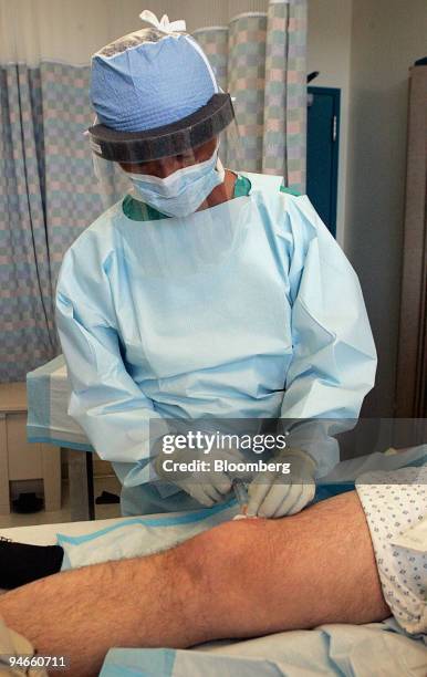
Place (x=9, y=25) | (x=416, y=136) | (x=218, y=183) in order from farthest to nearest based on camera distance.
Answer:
(x=9, y=25) → (x=416, y=136) → (x=218, y=183)

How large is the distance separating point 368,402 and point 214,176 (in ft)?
4.31

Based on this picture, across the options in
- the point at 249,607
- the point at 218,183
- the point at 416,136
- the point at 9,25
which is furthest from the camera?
the point at 9,25

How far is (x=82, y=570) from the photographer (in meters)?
0.91

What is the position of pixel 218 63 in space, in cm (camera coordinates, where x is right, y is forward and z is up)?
(2, 205, 96)

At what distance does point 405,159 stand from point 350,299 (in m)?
1.38

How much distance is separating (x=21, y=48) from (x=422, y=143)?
172 cm

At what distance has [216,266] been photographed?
1101 mm

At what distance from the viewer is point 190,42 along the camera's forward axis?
1.00 m

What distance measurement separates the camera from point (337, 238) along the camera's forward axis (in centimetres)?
286

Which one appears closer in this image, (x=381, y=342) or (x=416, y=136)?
(x=416, y=136)

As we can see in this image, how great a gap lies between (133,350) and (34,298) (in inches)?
67.9

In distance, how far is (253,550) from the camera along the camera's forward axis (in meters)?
0.90

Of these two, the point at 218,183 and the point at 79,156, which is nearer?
the point at 218,183

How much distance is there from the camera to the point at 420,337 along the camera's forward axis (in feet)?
6.95

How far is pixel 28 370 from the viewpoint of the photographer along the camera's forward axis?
2.81 metres

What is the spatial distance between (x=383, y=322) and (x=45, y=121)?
1.69m

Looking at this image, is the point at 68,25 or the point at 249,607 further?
the point at 68,25

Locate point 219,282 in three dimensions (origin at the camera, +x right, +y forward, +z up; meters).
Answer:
(0.01, 1.11, 0.11)

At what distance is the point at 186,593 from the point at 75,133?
7.26 ft

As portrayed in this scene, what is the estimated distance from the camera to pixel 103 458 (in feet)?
3.70

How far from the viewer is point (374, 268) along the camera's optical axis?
102 inches

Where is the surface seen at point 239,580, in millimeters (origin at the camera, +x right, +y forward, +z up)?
(39, 871, -359)
